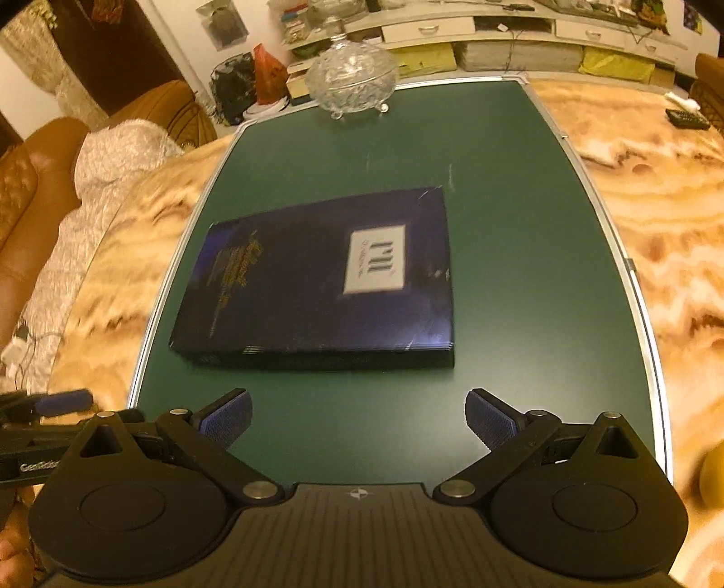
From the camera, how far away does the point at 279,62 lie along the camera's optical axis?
1.483m

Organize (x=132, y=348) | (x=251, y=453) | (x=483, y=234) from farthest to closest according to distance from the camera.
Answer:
1. (x=132, y=348)
2. (x=483, y=234)
3. (x=251, y=453)

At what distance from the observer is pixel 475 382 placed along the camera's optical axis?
0.836 ft

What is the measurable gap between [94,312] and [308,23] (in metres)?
1.683

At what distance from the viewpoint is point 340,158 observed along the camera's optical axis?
0.441m

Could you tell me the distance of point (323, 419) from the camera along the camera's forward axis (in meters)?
0.275

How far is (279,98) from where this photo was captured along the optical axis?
1576 millimetres

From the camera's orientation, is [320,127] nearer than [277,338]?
No

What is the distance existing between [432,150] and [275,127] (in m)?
0.322

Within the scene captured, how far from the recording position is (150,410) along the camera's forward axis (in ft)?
1.074

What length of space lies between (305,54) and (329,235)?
1730 millimetres

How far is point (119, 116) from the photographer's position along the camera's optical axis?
40.25 inches

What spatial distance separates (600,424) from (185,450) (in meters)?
0.108

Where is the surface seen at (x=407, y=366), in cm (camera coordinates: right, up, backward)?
(3.9, -4.4, -26.6)

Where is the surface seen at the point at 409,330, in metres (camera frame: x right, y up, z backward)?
(0.036, -0.014, -0.240)

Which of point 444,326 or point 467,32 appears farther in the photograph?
point 467,32

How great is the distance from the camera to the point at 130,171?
97.8 centimetres

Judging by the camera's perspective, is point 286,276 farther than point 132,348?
No

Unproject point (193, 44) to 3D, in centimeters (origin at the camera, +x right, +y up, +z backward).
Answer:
(-101.4, 163.9, -139.4)

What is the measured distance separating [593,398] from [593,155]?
0.340 meters

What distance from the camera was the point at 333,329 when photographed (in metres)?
0.257

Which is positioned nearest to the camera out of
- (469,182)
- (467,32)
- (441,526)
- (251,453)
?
(441,526)

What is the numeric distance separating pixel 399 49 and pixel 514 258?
1616 millimetres
